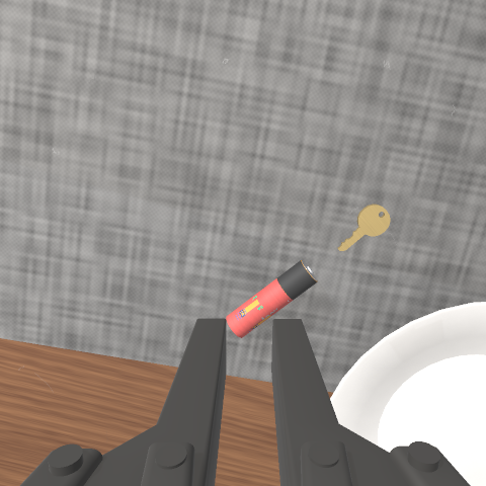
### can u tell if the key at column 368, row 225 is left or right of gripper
Right.

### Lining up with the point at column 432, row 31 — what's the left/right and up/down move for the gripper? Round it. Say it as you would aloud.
Right: eleven centimetres, up: eleven centimetres.

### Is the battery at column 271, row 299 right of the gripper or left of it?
Right.

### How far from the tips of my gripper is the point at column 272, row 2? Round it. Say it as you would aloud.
Twenty-two centimetres.

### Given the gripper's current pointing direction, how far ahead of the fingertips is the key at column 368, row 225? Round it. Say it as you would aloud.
Seventeen centimetres.

